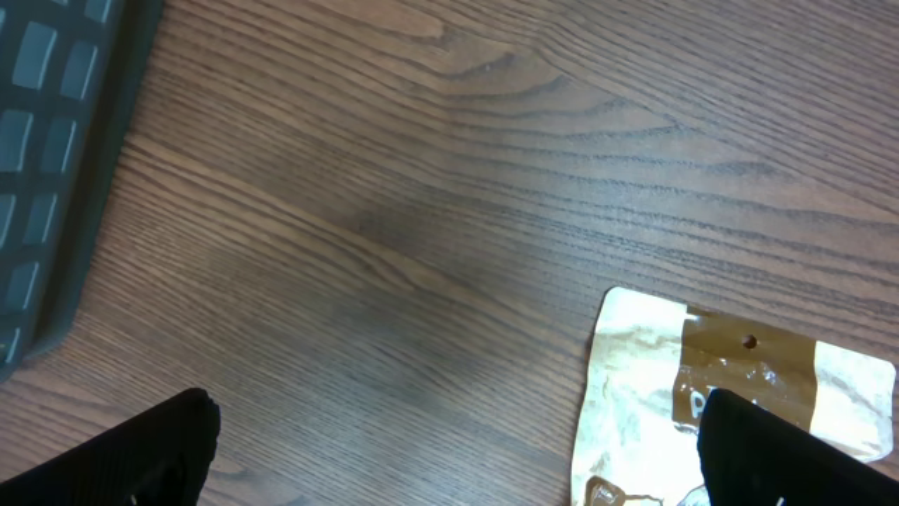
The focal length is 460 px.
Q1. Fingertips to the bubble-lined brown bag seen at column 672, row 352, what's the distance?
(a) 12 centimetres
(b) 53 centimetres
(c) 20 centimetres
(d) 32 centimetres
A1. (c) 20 centimetres

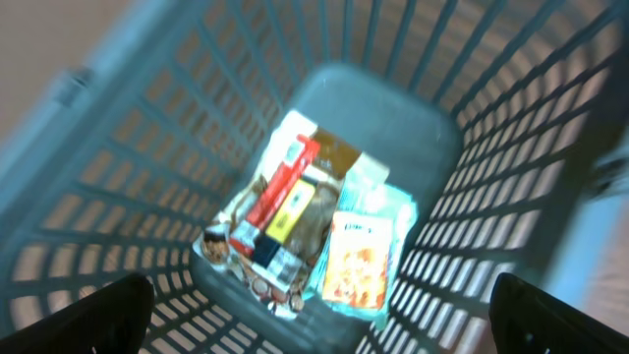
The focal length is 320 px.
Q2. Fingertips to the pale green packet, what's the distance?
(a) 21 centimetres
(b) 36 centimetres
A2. (a) 21 centimetres

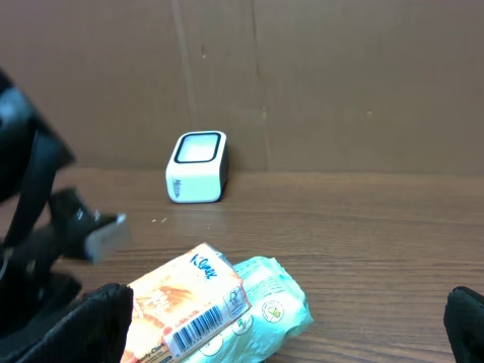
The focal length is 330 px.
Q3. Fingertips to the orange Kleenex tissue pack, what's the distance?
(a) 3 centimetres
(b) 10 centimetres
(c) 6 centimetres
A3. (b) 10 centimetres

